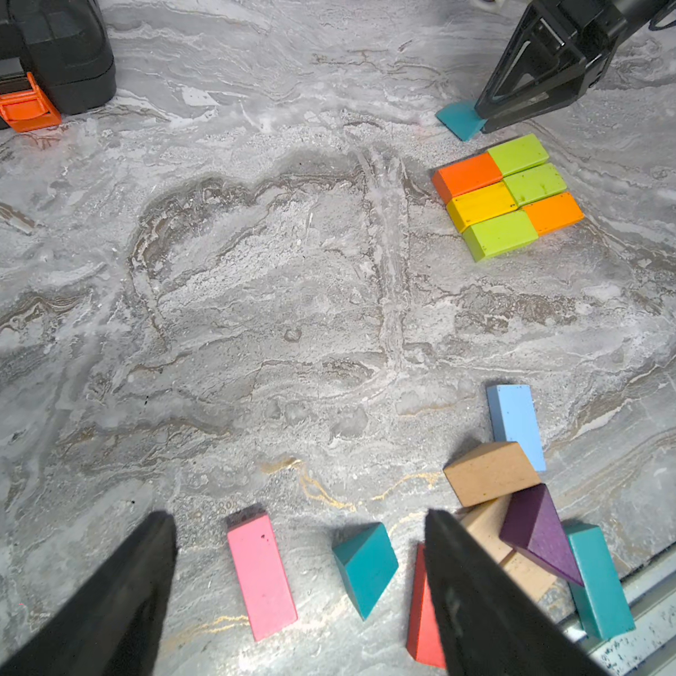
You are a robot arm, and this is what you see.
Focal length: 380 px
1. From this photo, how wide is the pink block at pixel (x=251, y=538)? Answer in a sentence.
Width-wise, the pink block at pixel (x=251, y=538) comes in at 0.029 meters.
2. How distant is the red block at pixel (x=424, y=639) from the pink block at pixel (x=251, y=538)? Answer in a sentence.
distance from the pink block at pixel (x=251, y=538) to the red block at pixel (x=424, y=639) is roughly 0.126 meters
3. Nearer to camera: the pink block at pixel (x=251, y=538), or the lighter orange block at pixel (x=555, y=212)? Answer in a sentence.
Between the lighter orange block at pixel (x=555, y=212) and the pink block at pixel (x=251, y=538), the nearer to the camera turns out to be the pink block.
